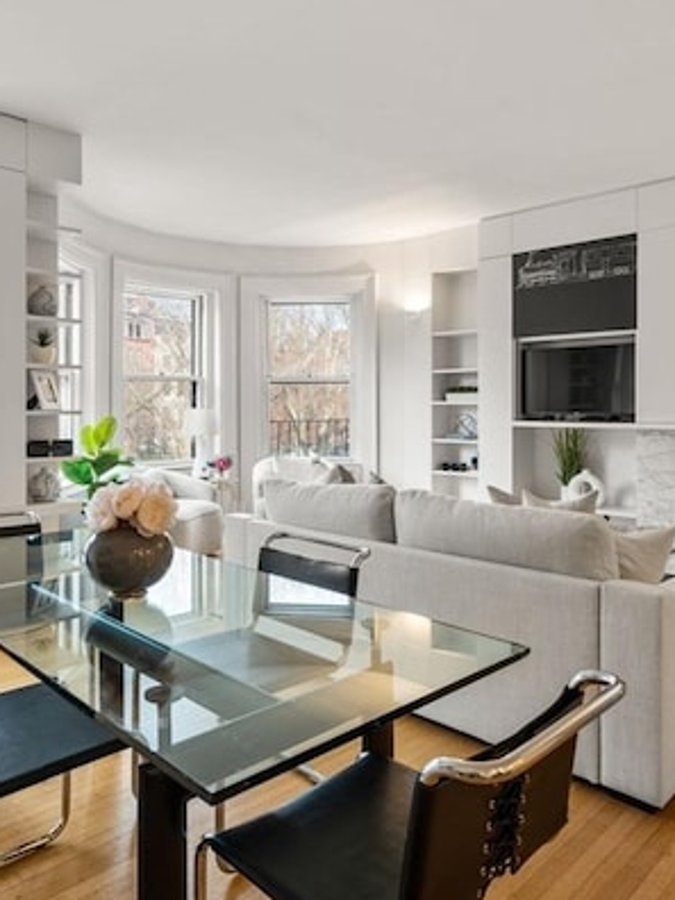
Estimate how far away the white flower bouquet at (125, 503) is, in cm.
191.4
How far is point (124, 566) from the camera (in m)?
1.904
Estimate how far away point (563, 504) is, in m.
2.951
